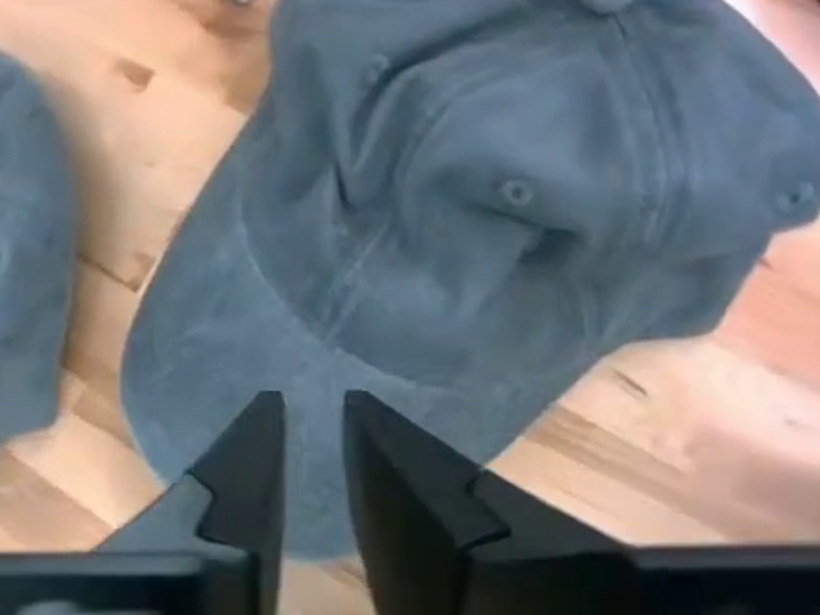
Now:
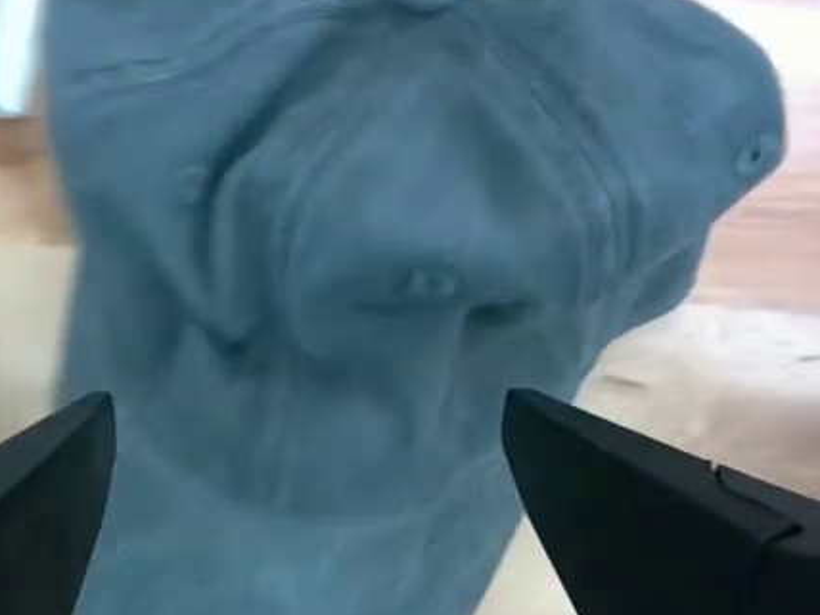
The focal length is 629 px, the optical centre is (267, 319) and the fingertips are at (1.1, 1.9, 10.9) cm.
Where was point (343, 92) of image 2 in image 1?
[507, 47]
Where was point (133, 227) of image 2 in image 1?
[325, 82]
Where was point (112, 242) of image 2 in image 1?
[302, 91]
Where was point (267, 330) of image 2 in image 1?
[380, 199]
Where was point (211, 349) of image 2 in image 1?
[336, 195]
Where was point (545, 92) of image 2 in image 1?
[654, 91]
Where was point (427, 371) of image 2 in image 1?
[485, 268]
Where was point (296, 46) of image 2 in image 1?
[492, 5]
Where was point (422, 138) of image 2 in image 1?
[552, 93]
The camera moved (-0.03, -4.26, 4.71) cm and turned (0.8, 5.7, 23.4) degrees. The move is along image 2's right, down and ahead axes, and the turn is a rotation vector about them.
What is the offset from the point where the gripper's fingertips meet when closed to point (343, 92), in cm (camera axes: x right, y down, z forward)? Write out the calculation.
Match in image 1: (507, 47)
Lens distortion: small
With the camera's turn undone = (507, 47) rotated by (-0.8, -5.7, -23.4) degrees = (318, 5)
Disparity in y = 5 - 92 = -87 px
Pixels from centre = 5 - 319 = -314 px
Depth = (focal length * move down - pixels from centre * move ahead) / disparity = (629 * (-4.26) - (-314) * 4.71) / (-87) = (-2679.54 - (-1478.94)) / (-87) = -1200.6 / (-87) = 13.8 cm
Right of the camera = (x - centre x) * depth / focal length = (343 - 267) * 13.8 / 629 = 1.7 cm
Down from the camera = (y - centre y) * depth / focal length = (92 - 319) * 13.8 / 629 = -5.0 cm
Offset = (right, down, depth) - fingertips = (1.7, -5.0, 13.8) - (1.1, 1.9, 10.9) = (0.6, -6.9, 2.9) cm
Between the fingers? no
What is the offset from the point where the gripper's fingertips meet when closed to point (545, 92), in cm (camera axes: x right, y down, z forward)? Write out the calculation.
Match in image 1: (654, 91)
Lens distortion: small
With the camera's turn undone = (654, 91) rotated by (-0.8, -5.7, -23.4) degrees = (460, -5)
Disparity in y = -5 - 92 = -97 px
Pixels from centre = -5 - 319 = -324 px
Depth = (focal length * move down - pixels from centre * move ahead) / disparity = (629 * (-4.26) - (-324) * 4.71) / (-97) = (-2679.54 - (-1526.04)) / (-97) = -1153.5 / (-97) = 11.9 cm
Right of the camera = (x - centre x) * depth / focal length = (545 - 267) * 11.9 / 629 = 5.3 cm
Down from the camera = (y - centre y) * depth / focal length = (92 - 319) * 11.9 / 629 = -4.3 cm
Offset = (right, down, depth) - fingertips = (5.3, -4.3, 11.9) - (1.1, 1.9, 10.9) = (4.2, -6.2, 1.0) cm
Between the fingers? no
